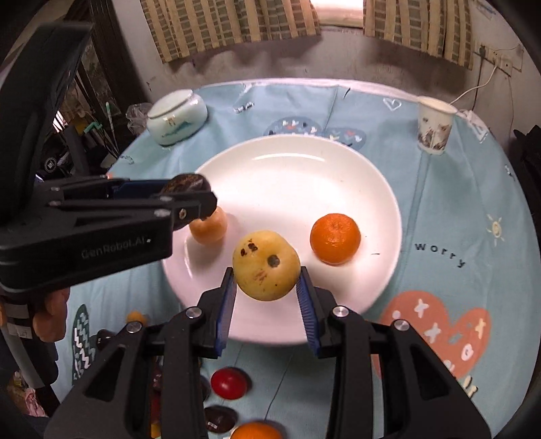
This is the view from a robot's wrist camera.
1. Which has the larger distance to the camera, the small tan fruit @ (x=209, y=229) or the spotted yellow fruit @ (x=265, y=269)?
The small tan fruit.
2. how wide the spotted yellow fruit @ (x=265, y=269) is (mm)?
36 millimetres.
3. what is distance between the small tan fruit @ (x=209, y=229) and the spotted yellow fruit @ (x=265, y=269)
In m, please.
0.123 metres.
